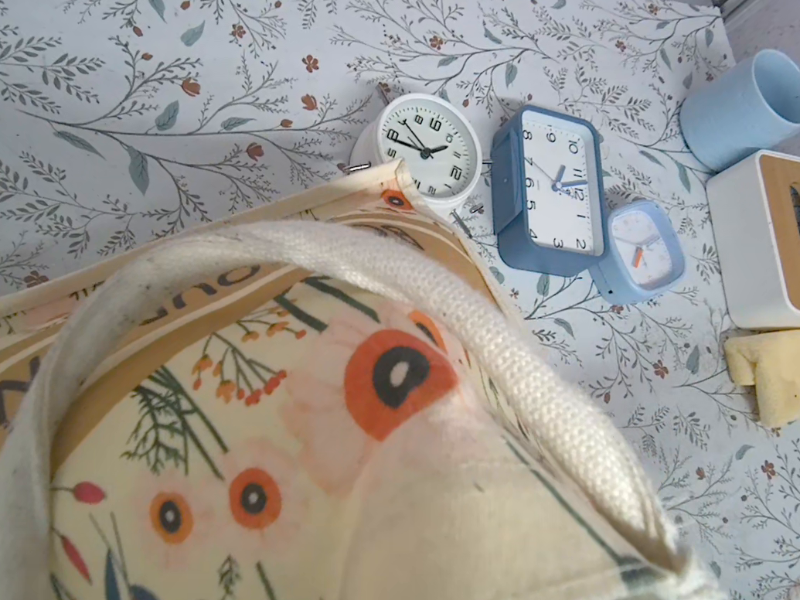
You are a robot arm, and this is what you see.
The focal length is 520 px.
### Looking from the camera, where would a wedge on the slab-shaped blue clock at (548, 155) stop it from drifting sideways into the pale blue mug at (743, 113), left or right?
Right

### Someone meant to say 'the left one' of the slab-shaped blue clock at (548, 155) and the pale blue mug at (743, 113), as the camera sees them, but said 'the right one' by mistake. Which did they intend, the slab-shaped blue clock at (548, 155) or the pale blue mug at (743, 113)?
The slab-shaped blue clock

